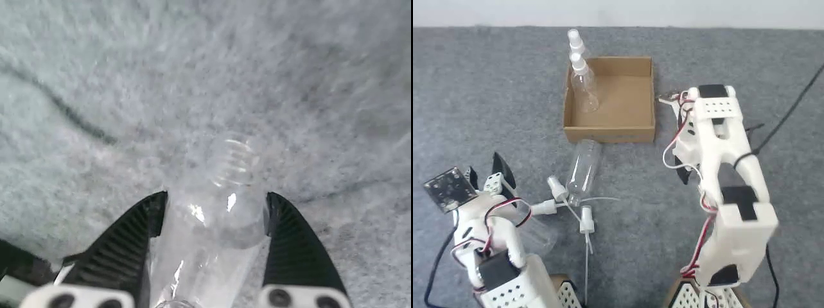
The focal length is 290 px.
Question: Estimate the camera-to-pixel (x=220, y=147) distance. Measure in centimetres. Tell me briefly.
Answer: It's about 15.8cm away.

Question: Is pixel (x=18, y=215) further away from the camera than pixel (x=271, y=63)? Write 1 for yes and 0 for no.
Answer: 1

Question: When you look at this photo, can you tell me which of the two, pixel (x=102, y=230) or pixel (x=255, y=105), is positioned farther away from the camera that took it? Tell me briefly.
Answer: Pixel (x=102, y=230) is further.

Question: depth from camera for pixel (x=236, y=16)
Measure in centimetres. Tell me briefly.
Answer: Somewhere near 12.2cm.

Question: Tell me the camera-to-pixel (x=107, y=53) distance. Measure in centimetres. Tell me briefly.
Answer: Estimated at 13.7cm.

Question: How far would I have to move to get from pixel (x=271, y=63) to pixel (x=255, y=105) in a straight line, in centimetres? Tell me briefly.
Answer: approx 2.1cm

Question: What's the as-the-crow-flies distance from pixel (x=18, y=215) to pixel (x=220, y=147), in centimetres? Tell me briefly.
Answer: Just about 16.5cm.

